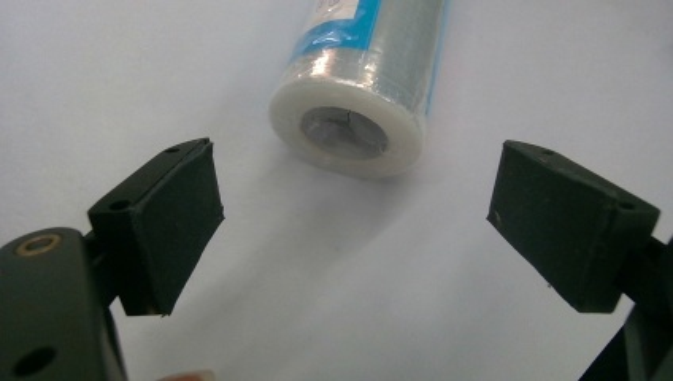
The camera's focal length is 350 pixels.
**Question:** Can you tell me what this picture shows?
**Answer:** It shows a roll of clear, shiny plastic-like material with a blue and white label, lying on a white surface between two dark gripper fingers.

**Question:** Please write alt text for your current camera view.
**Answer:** Two dark gripper jaws open toward a clear plastic-looking roll on a white surface.

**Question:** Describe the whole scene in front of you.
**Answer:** My two dark gripper fingers reach in from the left and right, held apart over a plain white surface. Between them, toward the top of the view, lies a shiny translucent roll with a hollow core and a partly visible blue and white label. A small blurry skin-toned shape also peeks in at the bottom edge.

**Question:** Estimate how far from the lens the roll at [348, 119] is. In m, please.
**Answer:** Approximately 0.133 metres.

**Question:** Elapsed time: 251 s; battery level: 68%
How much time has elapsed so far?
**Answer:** 251 seconds have elapsed.

